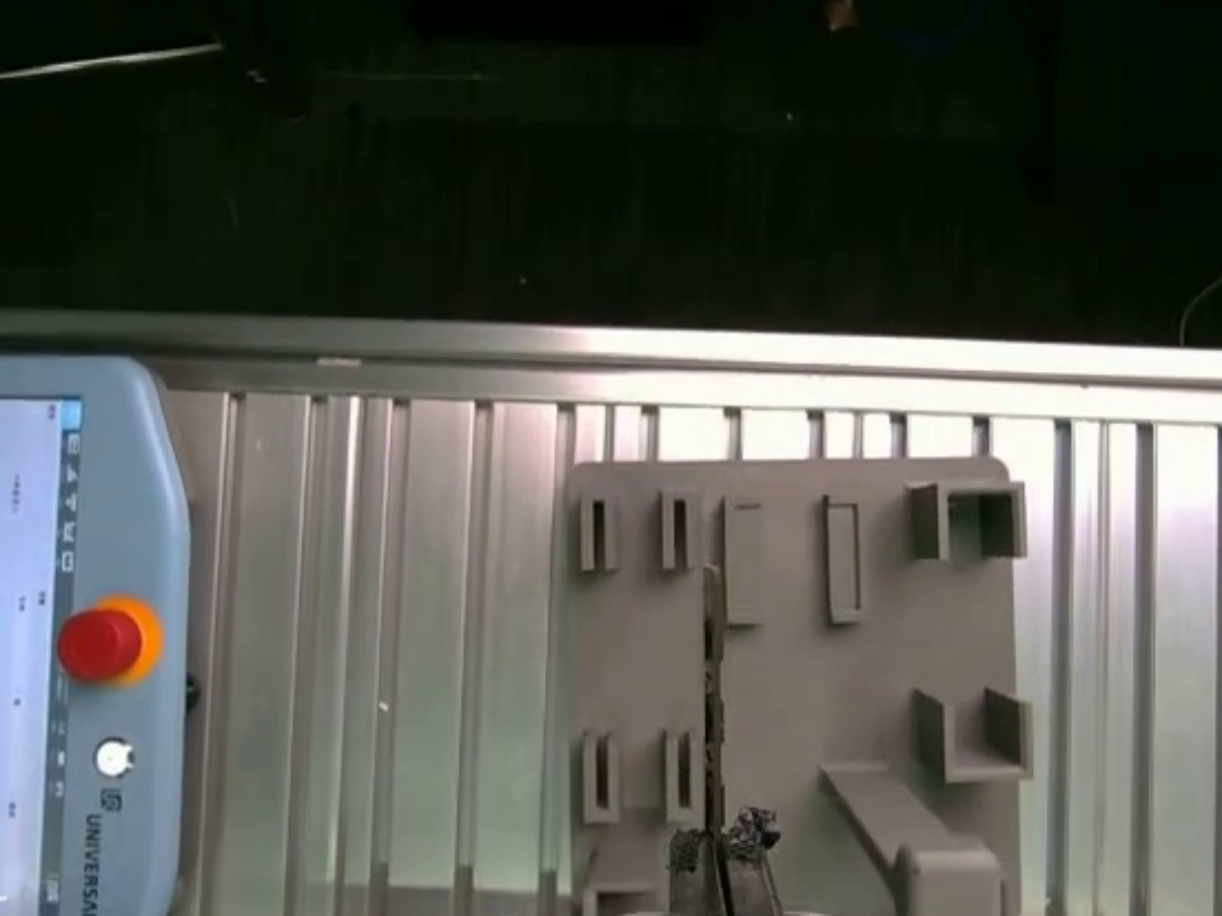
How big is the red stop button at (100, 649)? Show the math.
True size ≈ 3.0 cm
Edges: (100, 608), (100, 682)
Size in the image = 682 - 608 = 74 px
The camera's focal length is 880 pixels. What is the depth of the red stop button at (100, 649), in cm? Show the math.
Depth = focal length * true size / size in the image = 880 * 3.0 / 74 = 35.7 cm
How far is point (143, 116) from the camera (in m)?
1.242
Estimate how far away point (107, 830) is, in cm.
36.9
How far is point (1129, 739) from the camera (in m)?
0.412
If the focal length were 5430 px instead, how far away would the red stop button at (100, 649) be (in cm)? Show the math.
Depth = focal length * true size / size in the image = 5430 * 3.0 / 74 = 220.1 cm
